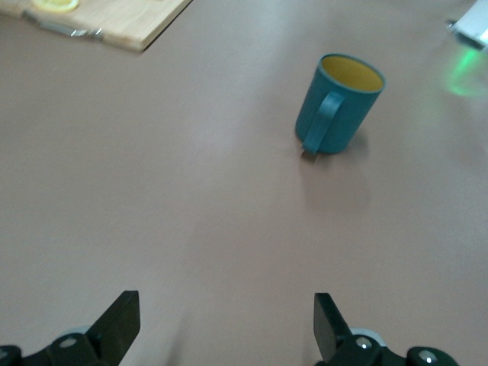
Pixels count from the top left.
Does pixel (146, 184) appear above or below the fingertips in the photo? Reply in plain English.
Pixel (146, 184) appears above the fingertips in the photo.
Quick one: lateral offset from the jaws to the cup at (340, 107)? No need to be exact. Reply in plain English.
Taken left-right from the claw, the cup at (340, 107) is located 11 centimetres right.
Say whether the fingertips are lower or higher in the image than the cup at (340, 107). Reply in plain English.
The fingertips are lower in the image.
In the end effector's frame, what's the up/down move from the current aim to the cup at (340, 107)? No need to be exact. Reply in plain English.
In end-effector coordinates, the vertical delta from the gripper's pointing axis to the cup at (340, 107) is 13 centimetres up.
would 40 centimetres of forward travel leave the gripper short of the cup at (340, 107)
No.
